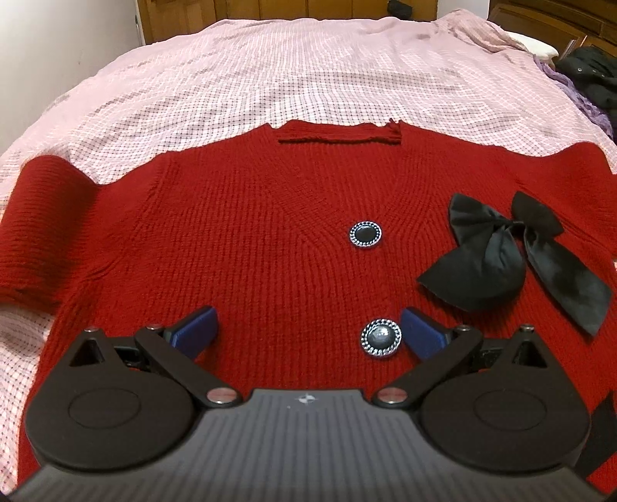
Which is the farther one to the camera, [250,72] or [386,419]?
[250,72]

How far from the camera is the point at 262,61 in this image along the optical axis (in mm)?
469

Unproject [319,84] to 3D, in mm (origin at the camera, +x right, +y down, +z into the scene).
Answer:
(12, -211, 343)

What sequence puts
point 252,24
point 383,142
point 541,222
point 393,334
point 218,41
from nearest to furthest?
1. point 393,334
2. point 541,222
3. point 383,142
4. point 218,41
5. point 252,24

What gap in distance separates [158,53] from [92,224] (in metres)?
0.887

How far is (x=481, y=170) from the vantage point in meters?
0.230

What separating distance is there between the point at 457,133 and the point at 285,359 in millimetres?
302

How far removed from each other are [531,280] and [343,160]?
7.00 inches

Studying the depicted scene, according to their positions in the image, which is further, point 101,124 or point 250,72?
point 250,72

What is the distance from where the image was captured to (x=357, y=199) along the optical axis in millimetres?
206

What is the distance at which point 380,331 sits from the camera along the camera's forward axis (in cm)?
13.6

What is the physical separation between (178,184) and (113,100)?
0.380m

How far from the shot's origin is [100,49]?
62.57 inches

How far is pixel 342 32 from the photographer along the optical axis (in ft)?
2.265

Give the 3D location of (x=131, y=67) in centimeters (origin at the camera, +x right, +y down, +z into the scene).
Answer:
(-52.2, -51.7, 61.1)

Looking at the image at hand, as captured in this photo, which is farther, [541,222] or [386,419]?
[541,222]

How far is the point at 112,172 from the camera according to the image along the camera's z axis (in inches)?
10.02

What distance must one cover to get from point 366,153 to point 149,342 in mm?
227

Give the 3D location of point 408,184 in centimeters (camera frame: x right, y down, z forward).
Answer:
(7.8, -4.7, 21.7)

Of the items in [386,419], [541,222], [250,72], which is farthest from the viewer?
[250,72]

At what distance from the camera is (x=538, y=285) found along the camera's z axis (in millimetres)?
146

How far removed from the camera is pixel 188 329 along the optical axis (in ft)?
0.348

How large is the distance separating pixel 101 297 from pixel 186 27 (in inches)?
129.58
